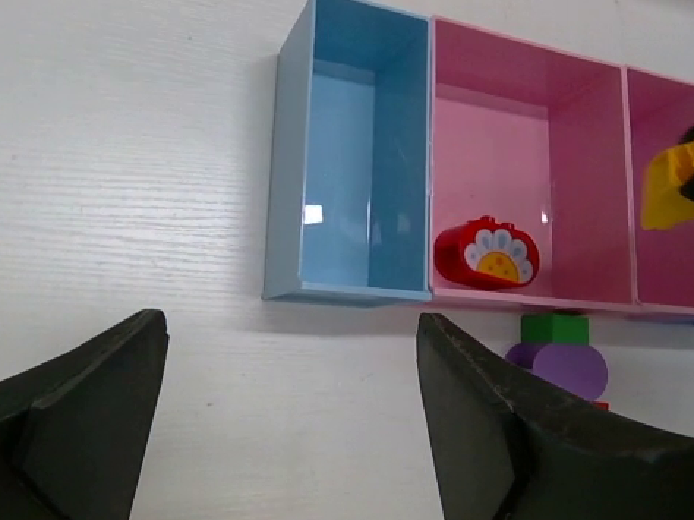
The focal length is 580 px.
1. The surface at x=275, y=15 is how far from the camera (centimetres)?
It's about 38 cm away.
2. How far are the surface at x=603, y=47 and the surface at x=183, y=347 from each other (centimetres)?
I'd say 43 cm.
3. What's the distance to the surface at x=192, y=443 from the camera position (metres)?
The camera is 0.32 m from the surface at x=192, y=443.
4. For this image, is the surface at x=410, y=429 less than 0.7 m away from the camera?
Yes
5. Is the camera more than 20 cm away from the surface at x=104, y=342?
No
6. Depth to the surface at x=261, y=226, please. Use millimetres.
357 mm or so.
